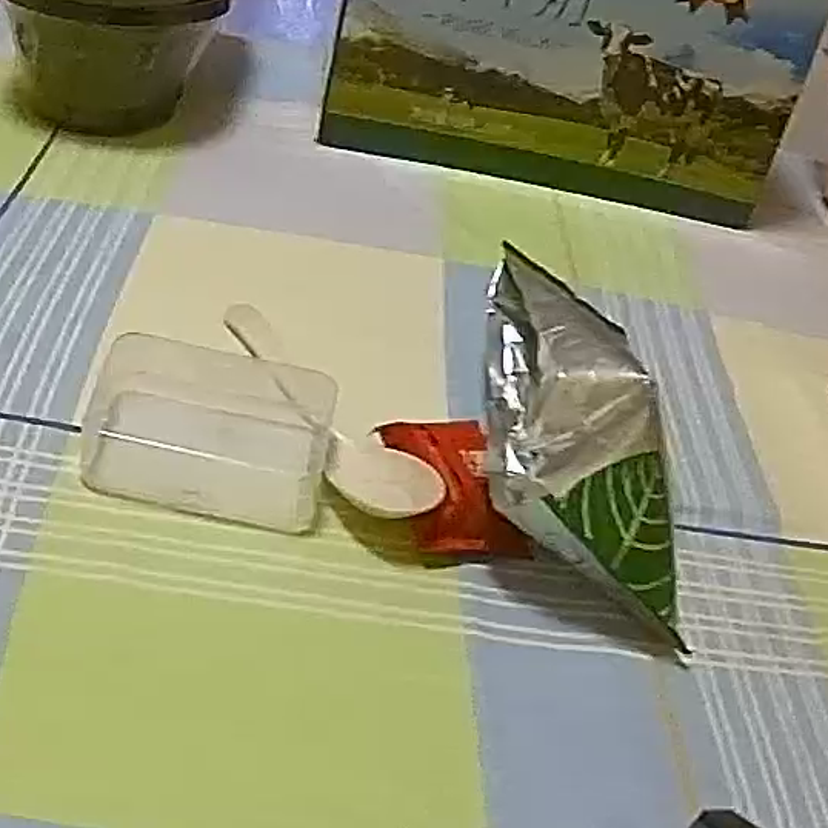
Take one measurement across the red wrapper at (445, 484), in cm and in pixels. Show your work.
True size ~ 5.5 cm
Opposite edges: (424, 422), (471, 559)
Apparent size = sqrt((471 - 424)**2 + (559 - 422)**2) = 145 px
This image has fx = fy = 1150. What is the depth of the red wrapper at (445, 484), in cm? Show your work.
Distance from the camera = focal length * true size / apparent size = 1150 * 5.5 / 145 = 43.6 cm
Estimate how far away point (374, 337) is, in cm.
50.3
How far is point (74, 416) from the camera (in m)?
0.430
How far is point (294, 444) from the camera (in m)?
0.438
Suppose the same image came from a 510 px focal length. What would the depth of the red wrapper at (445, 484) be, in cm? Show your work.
Distance from the camera = focal length * true size / apparent size = 510 * 5.5 / 145 = 19.3 cm
